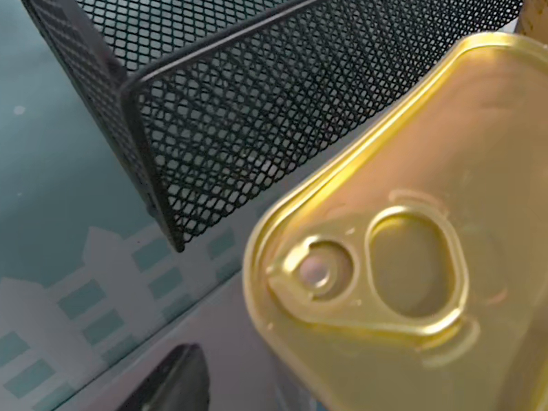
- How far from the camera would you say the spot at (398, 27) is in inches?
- About 6.1 inches
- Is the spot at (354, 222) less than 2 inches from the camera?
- No
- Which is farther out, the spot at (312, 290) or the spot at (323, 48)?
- The spot at (323, 48)
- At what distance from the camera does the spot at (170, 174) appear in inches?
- About 5.6 inches
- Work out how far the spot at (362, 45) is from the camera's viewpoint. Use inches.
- About 6.0 inches
